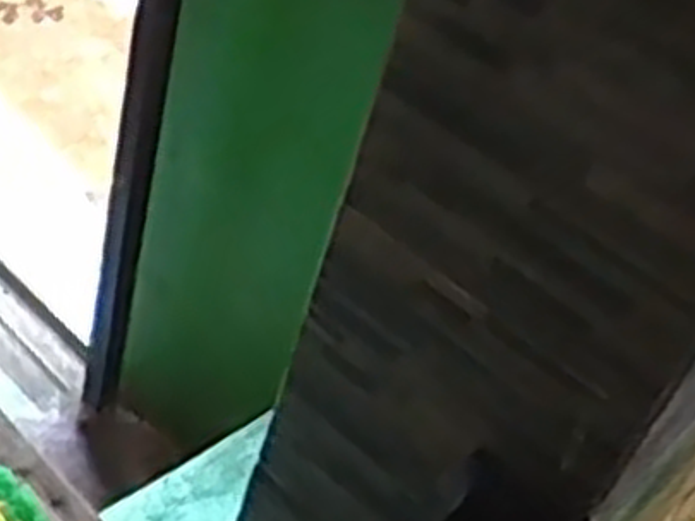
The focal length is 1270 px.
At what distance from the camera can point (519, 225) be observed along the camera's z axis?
2.283 ft

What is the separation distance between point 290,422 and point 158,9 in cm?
65.9

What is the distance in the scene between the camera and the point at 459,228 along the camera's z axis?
721 millimetres

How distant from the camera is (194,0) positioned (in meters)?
1.456

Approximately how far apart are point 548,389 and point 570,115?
0.558ft

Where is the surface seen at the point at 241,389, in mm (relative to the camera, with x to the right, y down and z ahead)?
(-142, 169, 1681)

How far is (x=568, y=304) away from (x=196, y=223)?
3.109 ft

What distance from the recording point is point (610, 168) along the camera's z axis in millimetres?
649

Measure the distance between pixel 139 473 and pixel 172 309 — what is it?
29.9 centimetres

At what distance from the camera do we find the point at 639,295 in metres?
0.671

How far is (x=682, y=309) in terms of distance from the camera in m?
0.661

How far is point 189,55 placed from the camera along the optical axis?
4.899 feet

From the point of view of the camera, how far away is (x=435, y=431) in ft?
2.643

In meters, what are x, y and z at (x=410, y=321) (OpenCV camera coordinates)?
(0.035, 0.035, 0.780)

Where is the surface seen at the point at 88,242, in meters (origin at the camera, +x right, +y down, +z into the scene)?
(-0.451, -0.028, 2.183)

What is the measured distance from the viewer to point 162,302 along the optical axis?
169.7 centimetres
